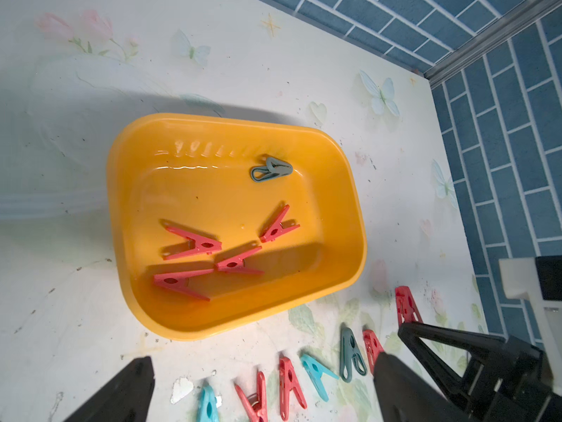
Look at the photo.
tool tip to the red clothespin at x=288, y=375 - 19.9 centimetres
